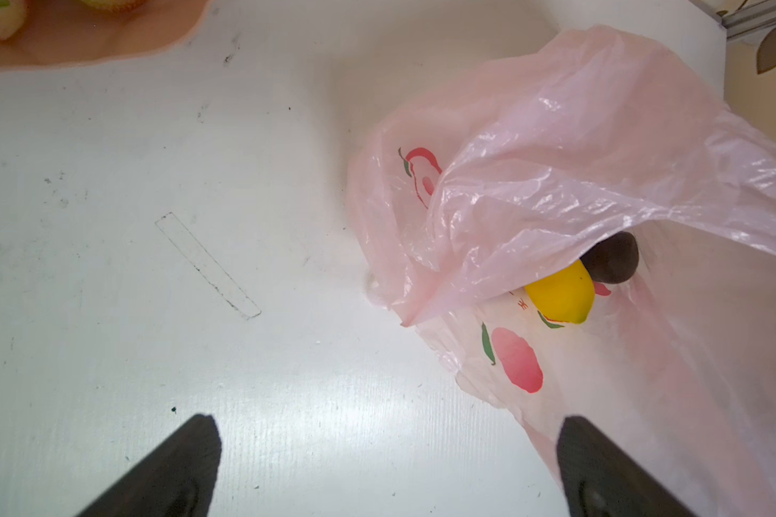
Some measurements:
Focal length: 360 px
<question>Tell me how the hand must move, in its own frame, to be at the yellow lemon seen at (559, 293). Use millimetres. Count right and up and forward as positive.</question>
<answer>[173, -121, 230]</answer>
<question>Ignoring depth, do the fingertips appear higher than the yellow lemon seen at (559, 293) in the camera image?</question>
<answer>No</answer>
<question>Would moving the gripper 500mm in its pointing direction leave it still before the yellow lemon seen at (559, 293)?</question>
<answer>No</answer>
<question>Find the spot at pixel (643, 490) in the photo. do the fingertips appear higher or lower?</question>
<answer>Higher</answer>
